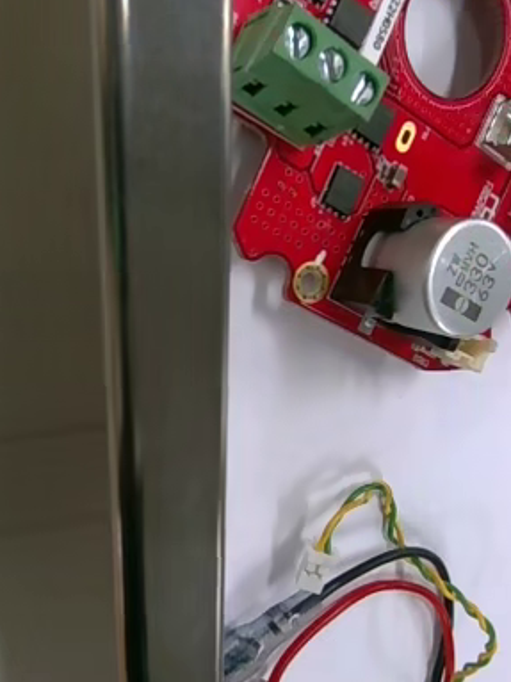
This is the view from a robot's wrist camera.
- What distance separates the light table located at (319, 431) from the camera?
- Roughly 13.3 centimetres
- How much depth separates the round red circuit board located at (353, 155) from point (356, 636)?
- Roughly 3.2 centimetres
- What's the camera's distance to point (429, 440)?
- Roughly 15.3 centimetres
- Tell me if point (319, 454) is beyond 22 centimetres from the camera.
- No
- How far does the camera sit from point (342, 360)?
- Roughly 13.2 centimetres
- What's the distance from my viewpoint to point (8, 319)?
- Roughly 9.2 centimetres
